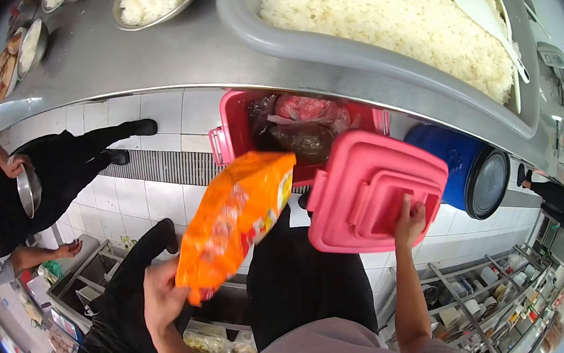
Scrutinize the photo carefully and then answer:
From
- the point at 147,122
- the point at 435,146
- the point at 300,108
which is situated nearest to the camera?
the point at 300,108

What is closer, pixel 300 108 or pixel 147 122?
pixel 300 108

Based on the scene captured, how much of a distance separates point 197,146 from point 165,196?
412 mm

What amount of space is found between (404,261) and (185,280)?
0.453m

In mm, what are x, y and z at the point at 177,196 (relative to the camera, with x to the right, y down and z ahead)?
(-664, 124, 1235)

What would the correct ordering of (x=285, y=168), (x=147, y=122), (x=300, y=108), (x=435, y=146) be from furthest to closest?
(x=147, y=122) > (x=435, y=146) > (x=300, y=108) > (x=285, y=168)

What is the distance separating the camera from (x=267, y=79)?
26.3 centimetres

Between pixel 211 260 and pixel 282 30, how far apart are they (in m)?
0.272

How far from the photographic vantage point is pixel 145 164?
1197 millimetres

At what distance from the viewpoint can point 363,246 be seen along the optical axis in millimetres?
504

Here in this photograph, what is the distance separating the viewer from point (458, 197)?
0.663 meters

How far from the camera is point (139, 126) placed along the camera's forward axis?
1054mm

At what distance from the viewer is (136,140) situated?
1.118 meters

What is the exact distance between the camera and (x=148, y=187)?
1242 mm

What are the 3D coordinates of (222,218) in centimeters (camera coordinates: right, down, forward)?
(-8.1, 5.8, 28.3)

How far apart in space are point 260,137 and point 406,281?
693 mm

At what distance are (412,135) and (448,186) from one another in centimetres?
43.7

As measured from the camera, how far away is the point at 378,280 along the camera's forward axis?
1.470 m

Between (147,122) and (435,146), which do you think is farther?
(147,122)

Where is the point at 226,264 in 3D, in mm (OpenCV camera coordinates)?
(-80, 124, 279)

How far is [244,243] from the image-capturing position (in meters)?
0.327

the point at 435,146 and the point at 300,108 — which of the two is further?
the point at 435,146

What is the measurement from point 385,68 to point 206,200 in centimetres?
30.3
